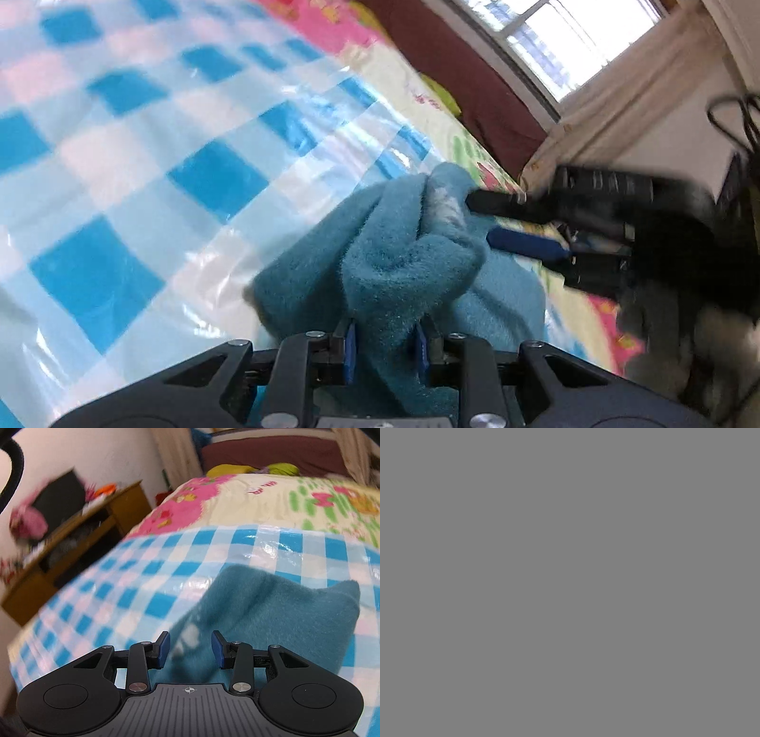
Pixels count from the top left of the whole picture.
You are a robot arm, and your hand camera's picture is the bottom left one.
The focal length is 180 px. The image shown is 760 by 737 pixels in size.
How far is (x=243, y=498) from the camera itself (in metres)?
0.579

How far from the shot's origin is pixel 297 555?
1.010 ft

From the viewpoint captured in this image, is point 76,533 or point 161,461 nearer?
point 76,533

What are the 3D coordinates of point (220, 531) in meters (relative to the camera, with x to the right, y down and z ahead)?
(0.075, -0.152, 0.425)

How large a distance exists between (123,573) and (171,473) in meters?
1.879

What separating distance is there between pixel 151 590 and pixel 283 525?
37.4cm

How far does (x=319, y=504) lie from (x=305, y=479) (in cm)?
40.7

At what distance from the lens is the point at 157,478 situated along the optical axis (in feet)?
6.058

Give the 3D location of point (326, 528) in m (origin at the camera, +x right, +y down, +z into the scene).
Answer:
(0.349, -0.164, 0.332)

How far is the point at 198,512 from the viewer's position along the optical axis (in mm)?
606

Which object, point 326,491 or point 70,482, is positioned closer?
point 326,491

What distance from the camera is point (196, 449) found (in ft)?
5.126

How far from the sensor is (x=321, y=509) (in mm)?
413

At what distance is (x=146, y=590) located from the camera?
14.88 inches

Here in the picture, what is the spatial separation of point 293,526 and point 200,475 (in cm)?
178.4

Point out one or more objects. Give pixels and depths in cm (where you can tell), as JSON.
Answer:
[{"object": "flowered quilt", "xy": [261, 497], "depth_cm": 55.7}, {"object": "wooden desk", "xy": [78, 532], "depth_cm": 94.6}, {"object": "dark red headboard", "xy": [273, 451], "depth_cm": 118.1}, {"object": "sweater", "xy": [273, 608]}]

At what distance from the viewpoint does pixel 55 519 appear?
3.102ft

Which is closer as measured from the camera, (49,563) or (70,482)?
(49,563)
